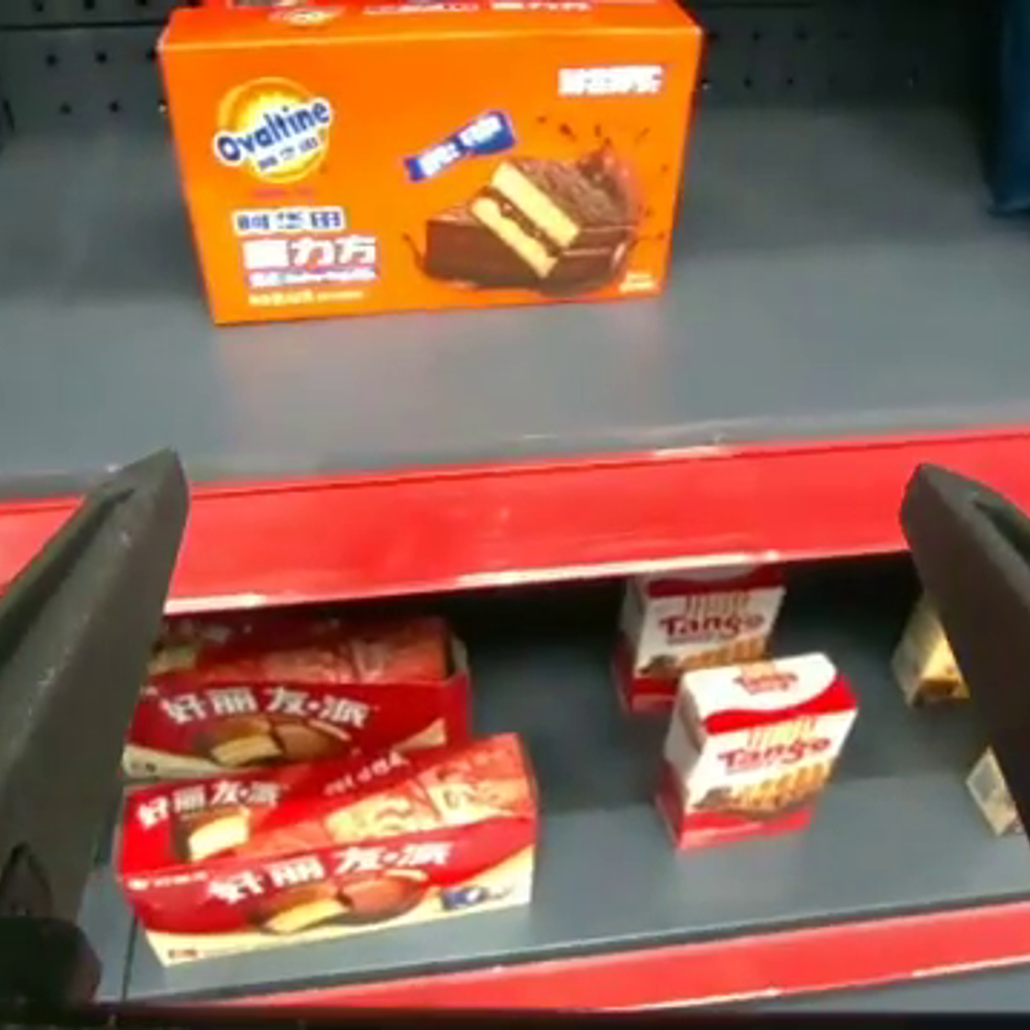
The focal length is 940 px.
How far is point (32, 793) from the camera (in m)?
0.080
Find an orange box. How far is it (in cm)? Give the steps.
Pixel: (436, 144)
Endpoints: (178, 161), (682, 161)
Apparent size = 682 - 178 = 504 px
True size ≈ 17.8 cm
Distance from the camera = focal length · true size / apparent size = 940 · 17.8 / 504 = 33.2 cm
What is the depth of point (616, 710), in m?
0.717
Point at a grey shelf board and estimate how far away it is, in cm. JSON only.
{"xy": [874, 313], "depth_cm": 37.0}
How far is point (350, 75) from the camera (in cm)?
31.0
